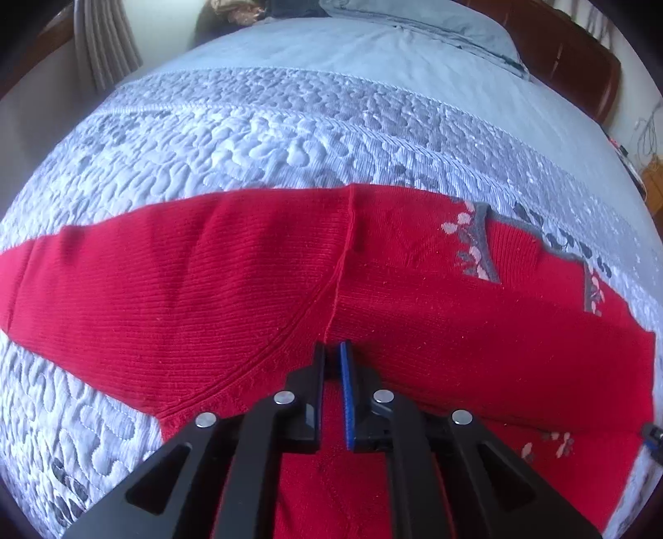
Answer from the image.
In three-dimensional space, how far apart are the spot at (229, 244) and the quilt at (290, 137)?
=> 12.9 centimeters.
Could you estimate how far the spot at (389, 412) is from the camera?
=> 7.0 centimeters.
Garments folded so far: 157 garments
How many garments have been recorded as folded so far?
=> A total of 157 garments have been recorded as folded.
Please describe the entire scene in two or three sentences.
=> A red knitted garment with grey trim and small floral decorations is laid on a bed, with one sleeve stretched toward the left and another section folded across the body. The bed has a pale blue quilted cover, and a dark brown headboard is visible at the upper right. The two dark jaws of a gripper extend into the view from the bottom.
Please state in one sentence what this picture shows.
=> A dark gripper is positioned over a red knitted garment that lies on a bed with a pale blue quilted cover.
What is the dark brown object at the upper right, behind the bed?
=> It is the headboard of the bed.
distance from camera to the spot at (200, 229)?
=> 14.7 centimeters.
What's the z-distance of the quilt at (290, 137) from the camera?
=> 20.6 centimeters.
